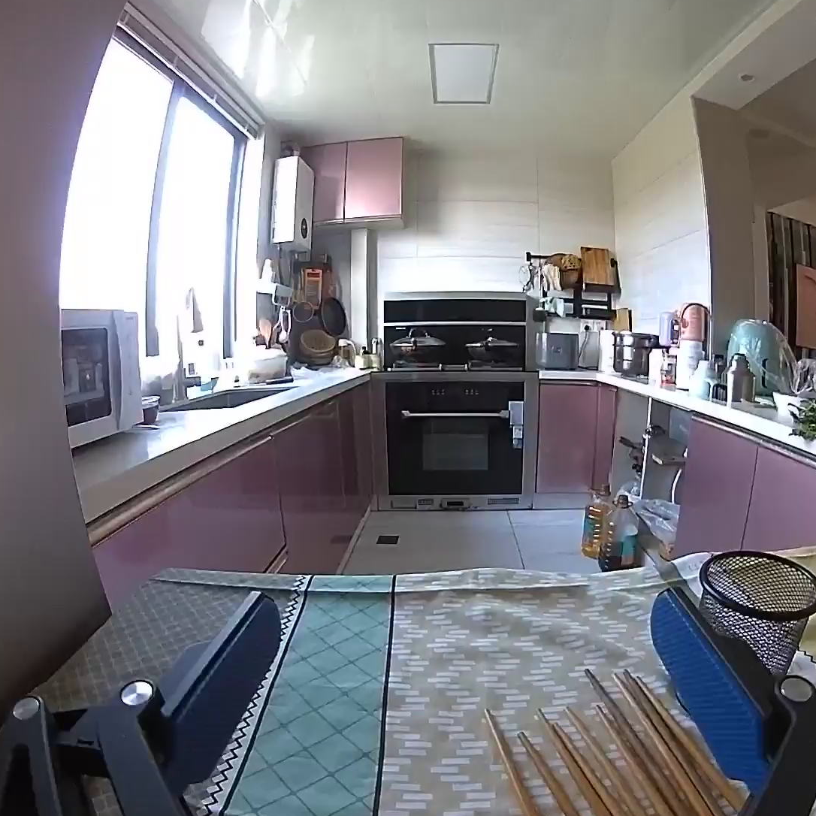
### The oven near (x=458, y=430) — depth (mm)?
About 2444 mm

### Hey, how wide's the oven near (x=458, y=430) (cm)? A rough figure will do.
About 79 cm

